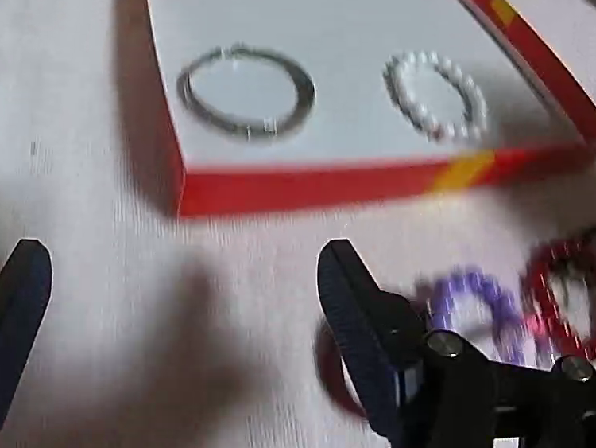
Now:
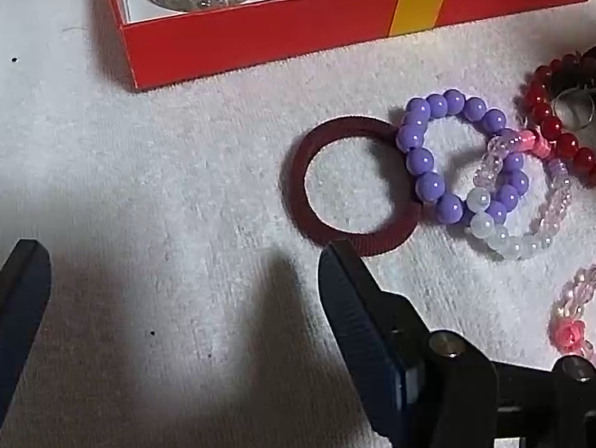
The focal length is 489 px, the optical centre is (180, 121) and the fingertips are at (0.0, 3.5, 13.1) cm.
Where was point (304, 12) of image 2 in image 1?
[349, 172]
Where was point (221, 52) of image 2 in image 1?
[266, 199]
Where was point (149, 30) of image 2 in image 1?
[209, 178]
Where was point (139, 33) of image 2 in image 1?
[199, 178]
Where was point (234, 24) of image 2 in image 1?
[286, 176]
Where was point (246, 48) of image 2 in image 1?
[291, 196]
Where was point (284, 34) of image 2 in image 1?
[325, 189]
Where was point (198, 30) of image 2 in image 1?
[251, 178]
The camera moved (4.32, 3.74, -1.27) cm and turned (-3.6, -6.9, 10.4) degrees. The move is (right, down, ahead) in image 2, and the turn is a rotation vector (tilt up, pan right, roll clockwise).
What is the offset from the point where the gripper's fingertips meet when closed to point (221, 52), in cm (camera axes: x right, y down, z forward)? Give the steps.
In image 1: (266, 199)
Lens distortion: small
Without the rotation = (266, 199) rotated by (3.6, 6.9, -10.4) degrees = (338, 147)
Shift in x = 338 - 221 = 117 px
Pixels from centre = 338 - 180 = 158 px
Depth = (focal length * move right - pixels from centre * move ahead) / shift = (489 * 4.32 - 158 * (-1.27)) / 117 = (2112.48 - (-200.66)) / 117 = 2313.14 / 117 = 19.8 cm
Right of the camera = (x - centre x) * depth / focal length = (221 - 180) * 19.8 / 489 = 1.7 cm
Down from the camera = (y - centre y) * depth / focal length = (52 - 121) * 19.8 / 489 = -2.8 cm
Offset = (right, down, depth) - fingertips = (1.7, -2.8, 19.8) - (0.0, 3.5, 13.1) = (1.7, -6.3, 6.7) cm
Between the fingers? no
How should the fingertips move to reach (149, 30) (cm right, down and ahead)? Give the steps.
In image 1: (209, 178)
Lens distortion: small
Without the rotation = (209, 178) rotated by (3.6, 6.9, -10.4) degrees = (275, 136)
Shift in x = 275 - 149 = 126 px
Pixels from centre = 275 - 180 = 95 px
Depth = (focal length * move right - pixels from centre * move ahead) / shift = (489 * 4.32 - 95 * (-1.27)) / 126 = (2112.48 - (-120.65)) / 126 = 2233.13 / 126 = 17.7 cm
Right of the camera = (x - centre x) * depth / focal length = (149 - 180) * 17.7 / 489 = -1.1 cm
Down from the camera = (y - centre y) * depth / focal length = (30 - 121) * 17.7 / 489 = -3.3 cm
Offset = (right, down, depth) - fingertips = (-1.1, -3.3, 17.7) - (0.0, 3.5, 13.1) = (-1.1, -6.8, 4.6) cm
Between the fingers? no
